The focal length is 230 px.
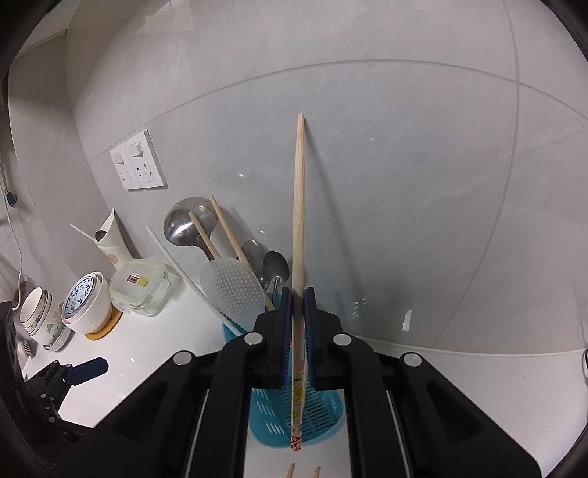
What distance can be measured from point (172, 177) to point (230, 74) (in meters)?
0.171

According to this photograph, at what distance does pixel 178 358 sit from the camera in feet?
0.209

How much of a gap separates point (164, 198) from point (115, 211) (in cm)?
33.2

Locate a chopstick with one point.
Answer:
[298, 220]

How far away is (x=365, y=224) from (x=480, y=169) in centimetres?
11.1

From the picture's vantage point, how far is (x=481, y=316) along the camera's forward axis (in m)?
0.192

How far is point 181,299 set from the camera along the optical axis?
0.435m

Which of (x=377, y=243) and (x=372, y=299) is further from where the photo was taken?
(x=372, y=299)

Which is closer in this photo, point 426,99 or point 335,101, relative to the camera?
point 426,99

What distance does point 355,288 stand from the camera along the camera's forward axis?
0.825ft

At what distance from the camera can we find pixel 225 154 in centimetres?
20.8

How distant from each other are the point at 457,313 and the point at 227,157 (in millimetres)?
306

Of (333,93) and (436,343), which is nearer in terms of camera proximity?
(333,93)

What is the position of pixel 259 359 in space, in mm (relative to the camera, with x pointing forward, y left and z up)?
(73, 15, -44)

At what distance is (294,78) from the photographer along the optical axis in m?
0.137

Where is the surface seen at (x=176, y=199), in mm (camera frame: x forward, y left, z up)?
(294, 179, 57)

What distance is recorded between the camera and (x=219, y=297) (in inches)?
8.20

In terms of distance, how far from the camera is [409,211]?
0.549 ft
